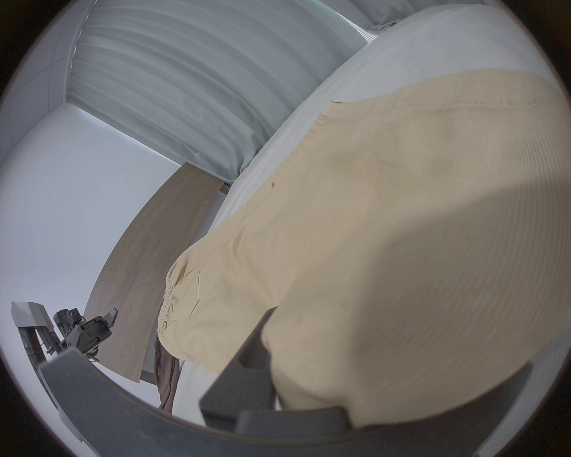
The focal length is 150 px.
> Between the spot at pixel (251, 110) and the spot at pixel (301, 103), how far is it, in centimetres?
33.0 centimetres
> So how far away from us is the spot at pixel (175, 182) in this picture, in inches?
39.1 inches
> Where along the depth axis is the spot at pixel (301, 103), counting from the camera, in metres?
0.782 metres
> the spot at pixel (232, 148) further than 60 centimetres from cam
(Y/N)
Y
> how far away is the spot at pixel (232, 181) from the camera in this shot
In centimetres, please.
125.6 centimetres
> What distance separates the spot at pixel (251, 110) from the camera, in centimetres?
85.6 centimetres
